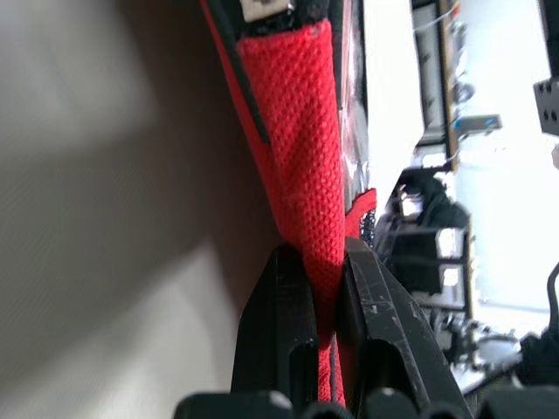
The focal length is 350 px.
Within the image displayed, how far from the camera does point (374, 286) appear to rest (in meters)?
0.07

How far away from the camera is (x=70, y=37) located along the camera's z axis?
75 mm

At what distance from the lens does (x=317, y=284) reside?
72mm

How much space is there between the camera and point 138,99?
91 mm

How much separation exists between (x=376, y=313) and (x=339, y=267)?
0.01 m

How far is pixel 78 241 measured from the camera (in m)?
0.08

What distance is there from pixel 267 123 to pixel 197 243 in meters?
0.06

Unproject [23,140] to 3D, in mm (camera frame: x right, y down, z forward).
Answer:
(-52, -14, 68)

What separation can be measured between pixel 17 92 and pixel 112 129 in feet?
0.07

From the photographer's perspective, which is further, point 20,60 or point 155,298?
point 155,298

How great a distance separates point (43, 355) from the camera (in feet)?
0.24

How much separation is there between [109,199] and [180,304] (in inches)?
1.59

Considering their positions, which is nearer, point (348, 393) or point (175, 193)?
point (348, 393)

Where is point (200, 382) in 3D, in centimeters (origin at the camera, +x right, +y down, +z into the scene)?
(-2.7, 5.8, 11.5)

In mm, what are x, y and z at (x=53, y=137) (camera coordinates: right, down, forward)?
(-49, -16, 73)

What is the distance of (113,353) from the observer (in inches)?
3.46

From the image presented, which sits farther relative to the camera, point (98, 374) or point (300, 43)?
point (98, 374)

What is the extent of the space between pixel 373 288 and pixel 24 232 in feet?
0.23

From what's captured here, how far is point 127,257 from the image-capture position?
0.293 feet

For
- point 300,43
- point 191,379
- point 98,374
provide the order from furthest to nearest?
point 191,379
point 98,374
point 300,43

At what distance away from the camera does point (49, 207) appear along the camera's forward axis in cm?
7.2

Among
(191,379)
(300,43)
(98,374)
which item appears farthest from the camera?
(191,379)

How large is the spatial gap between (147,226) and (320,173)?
0.180 feet
